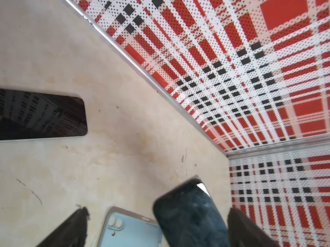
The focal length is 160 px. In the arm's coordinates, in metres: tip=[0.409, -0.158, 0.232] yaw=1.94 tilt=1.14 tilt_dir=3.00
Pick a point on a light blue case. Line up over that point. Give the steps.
Light blue case: pixel (129, 241)
Spot straight below the gripper: (39, 214)
Error right in the picture ≈ 0.163 m
Error up in the picture ≈ -0.046 m
Picture right, in the arm's axes = (cos(yaw), sin(yaw)) = (cos(1.94), sin(1.94)) = (-0.361, 0.933)
Picture up, in the arm's axes = (-sin(yaw), cos(yaw)) = (-0.933, -0.361)
Move = error right · picture right + error up · picture up = 0.163 · (-0.361, 0.933) + (-0.046) · (-0.933, -0.361) = (-0.016, 0.169) m
Goal = tip + move = (0.409, -0.158) + (-0.016, 0.169) = (0.393, 0.011) m
Length of the move = √((-0.016)² + 0.169²) = 0.170 m
Lined up before the move (within 0.02 m)? 0.170 ≥ 0.02, so no
